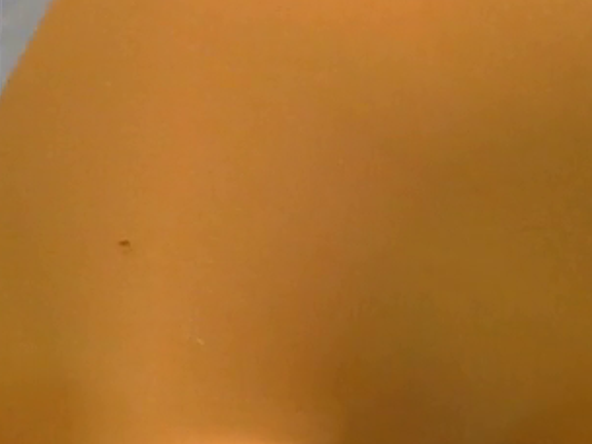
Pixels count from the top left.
Input: what is distance of point column 524, row 413 to the camera
Use cm. A rough figure will do. Use a full sentence.
Output: In camera coordinates, point column 524, row 413 has a depth of 9 centimeters.
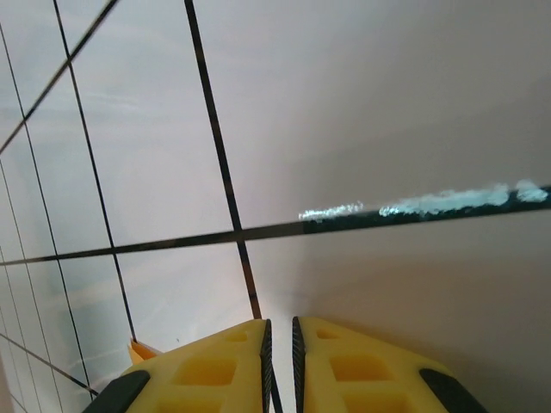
Input: what is distance of point column 436, row 253 to the camera
Use cm. A rough figure will do. Use a full sentence.
Output: In camera coordinates, point column 436, row 253 has a depth of 7 centimeters.
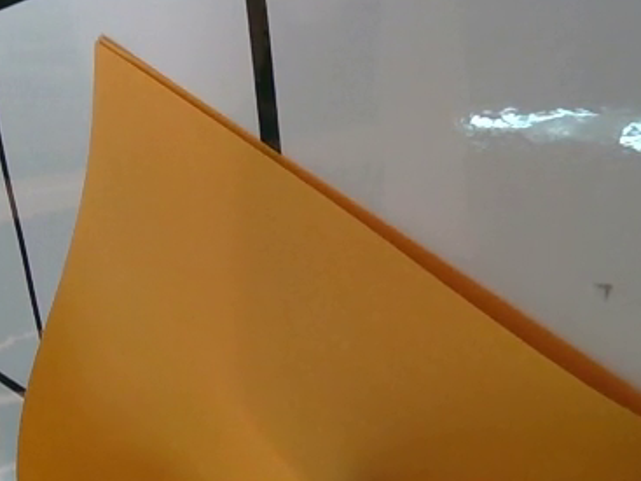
Input: what is distance of point column 144, row 313 to the camera
Use cm. A rough figure will do. Use a full sentence.
Output: In camera coordinates, point column 144, row 313 has a depth of 12 centimeters.
